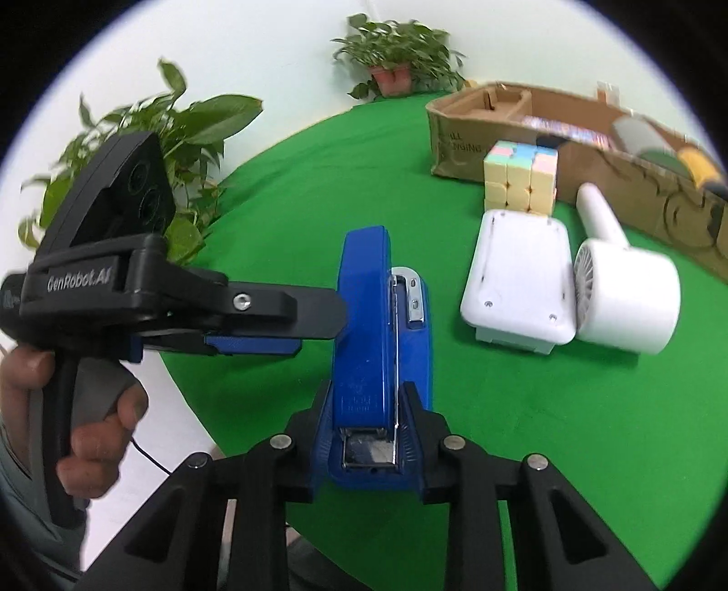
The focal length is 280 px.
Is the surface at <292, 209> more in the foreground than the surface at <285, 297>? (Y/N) N
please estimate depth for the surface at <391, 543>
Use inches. roughly 3.7 in
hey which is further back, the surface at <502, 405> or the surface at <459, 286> the surface at <459, 286>
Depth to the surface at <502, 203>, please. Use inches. roughly 6.8 in
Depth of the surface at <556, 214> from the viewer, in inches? roughly 7.1 in
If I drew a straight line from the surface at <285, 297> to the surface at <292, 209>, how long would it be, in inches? roughly 9.7 in
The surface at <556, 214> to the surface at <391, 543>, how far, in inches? roughly 9.9 in
